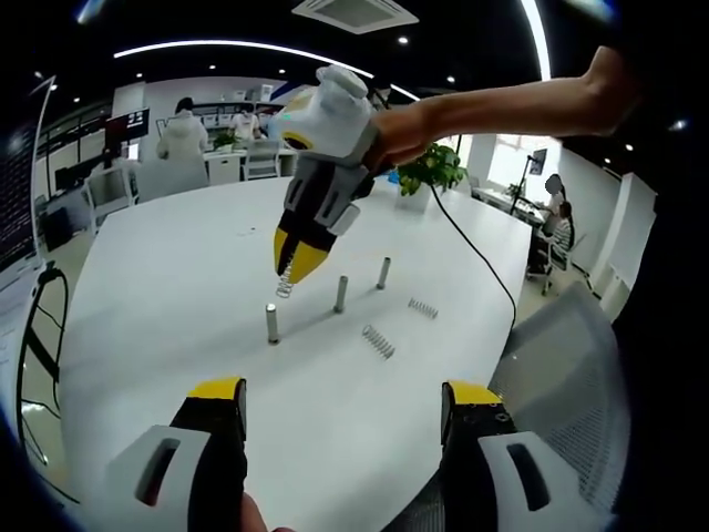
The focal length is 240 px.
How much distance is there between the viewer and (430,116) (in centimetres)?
19.0

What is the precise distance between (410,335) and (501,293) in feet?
1.024

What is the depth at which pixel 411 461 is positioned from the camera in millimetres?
173

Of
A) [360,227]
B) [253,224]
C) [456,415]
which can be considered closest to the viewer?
[456,415]

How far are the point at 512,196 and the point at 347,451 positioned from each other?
14.441 ft

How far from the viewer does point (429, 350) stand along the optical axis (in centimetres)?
30.6

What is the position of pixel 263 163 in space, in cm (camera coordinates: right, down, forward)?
(-114.9, -150.8, 272.1)

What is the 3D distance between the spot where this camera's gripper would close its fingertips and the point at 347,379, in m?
0.151

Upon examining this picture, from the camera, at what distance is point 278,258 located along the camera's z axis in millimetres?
236

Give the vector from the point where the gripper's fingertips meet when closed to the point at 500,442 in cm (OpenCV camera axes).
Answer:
(4.6, -0.4, -6.6)

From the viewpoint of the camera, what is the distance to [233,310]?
1.031 ft

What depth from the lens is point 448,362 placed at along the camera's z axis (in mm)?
290

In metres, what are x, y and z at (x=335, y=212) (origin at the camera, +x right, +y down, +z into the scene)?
(-0.013, -0.057, 0.202)

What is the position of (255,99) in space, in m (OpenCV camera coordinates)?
(-2.255, -4.260, 4.102)

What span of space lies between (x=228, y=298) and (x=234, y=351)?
4.24 inches

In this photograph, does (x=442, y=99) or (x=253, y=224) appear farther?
(x=253, y=224)

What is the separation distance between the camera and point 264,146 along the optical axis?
2610 mm

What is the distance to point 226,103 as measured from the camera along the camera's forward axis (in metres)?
3.730

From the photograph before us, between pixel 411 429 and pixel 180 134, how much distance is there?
2672mm

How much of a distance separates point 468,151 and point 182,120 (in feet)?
19.149

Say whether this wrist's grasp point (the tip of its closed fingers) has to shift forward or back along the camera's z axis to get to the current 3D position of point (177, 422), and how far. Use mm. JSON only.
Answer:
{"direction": "back", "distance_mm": 66}

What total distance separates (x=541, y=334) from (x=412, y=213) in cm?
69.3

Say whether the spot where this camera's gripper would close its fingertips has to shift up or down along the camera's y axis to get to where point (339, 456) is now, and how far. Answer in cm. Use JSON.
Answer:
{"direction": "down", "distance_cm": 11.2}

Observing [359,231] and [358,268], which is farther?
[359,231]

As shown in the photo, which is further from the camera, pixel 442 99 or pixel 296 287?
pixel 296 287

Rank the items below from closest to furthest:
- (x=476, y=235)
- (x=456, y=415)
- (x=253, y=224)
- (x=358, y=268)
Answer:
(x=456, y=415), (x=358, y=268), (x=253, y=224), (x=476, y=235)

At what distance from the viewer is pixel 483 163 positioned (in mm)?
4522
